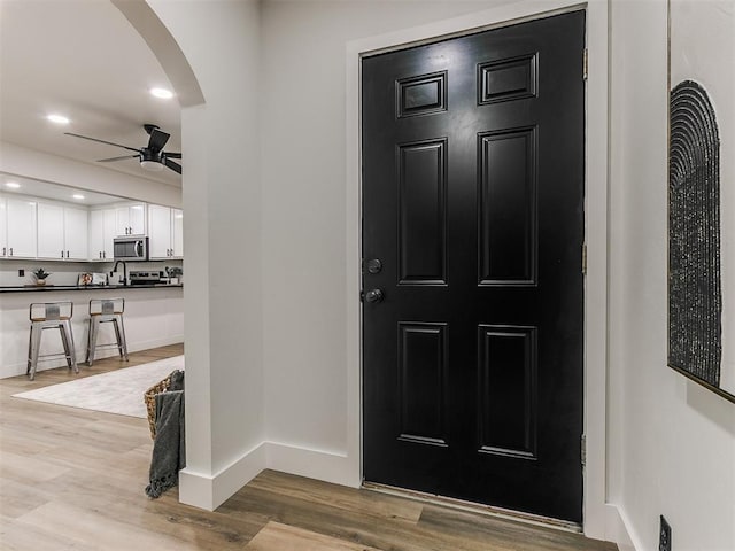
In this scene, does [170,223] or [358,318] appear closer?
[358,318]

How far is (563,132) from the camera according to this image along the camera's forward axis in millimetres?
1579

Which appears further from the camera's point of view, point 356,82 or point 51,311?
point 51,311

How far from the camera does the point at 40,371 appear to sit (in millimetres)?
4500

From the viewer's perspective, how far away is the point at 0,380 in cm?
412

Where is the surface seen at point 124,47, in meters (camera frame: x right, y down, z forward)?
(-1.66, -1.56, 2.69)

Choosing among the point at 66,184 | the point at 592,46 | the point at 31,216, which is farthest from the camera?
the point at 31,216

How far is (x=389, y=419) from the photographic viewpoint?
73.5 inches

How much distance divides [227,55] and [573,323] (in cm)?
196

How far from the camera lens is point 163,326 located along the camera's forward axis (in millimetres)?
6145

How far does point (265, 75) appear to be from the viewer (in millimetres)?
2090

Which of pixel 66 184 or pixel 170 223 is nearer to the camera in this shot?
pixel 66 184

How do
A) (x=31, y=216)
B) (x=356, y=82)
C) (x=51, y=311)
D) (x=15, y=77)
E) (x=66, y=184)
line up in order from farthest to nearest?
(x=31, y=216) > (x=66, y=184) > (x=51, y=311) > (x=15, y=77) > (x=356, y=82)

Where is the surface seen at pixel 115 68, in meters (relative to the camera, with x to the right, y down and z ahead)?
(-1.91, -1.57, 2.98)

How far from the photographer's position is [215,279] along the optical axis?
5.87 feet

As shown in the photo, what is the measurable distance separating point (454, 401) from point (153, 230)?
685 cm

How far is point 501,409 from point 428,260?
28.2 inches

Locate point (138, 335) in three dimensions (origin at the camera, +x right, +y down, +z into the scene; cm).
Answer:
(-332, 87, 570)

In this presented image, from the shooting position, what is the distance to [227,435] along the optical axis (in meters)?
1.86

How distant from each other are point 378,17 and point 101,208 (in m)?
7.43

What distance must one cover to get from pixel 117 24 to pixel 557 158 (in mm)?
2688

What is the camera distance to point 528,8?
1.60 meters

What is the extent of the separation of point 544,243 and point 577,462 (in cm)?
89
